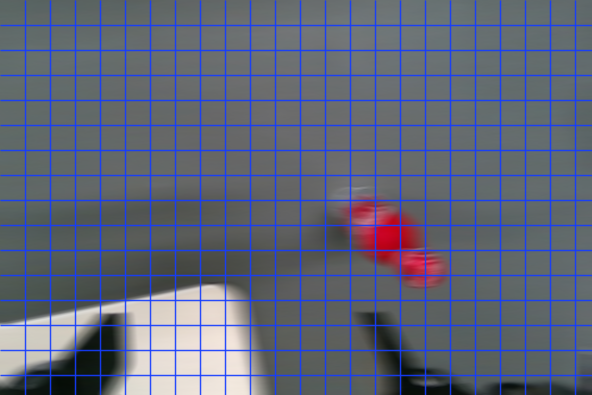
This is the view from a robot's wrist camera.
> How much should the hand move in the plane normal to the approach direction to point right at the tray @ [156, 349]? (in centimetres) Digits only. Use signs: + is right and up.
-12.9, -20.5
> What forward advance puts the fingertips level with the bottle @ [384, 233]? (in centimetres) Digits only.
20.8
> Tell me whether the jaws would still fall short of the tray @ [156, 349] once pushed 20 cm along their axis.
Yes
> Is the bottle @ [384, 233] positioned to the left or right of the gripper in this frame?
right
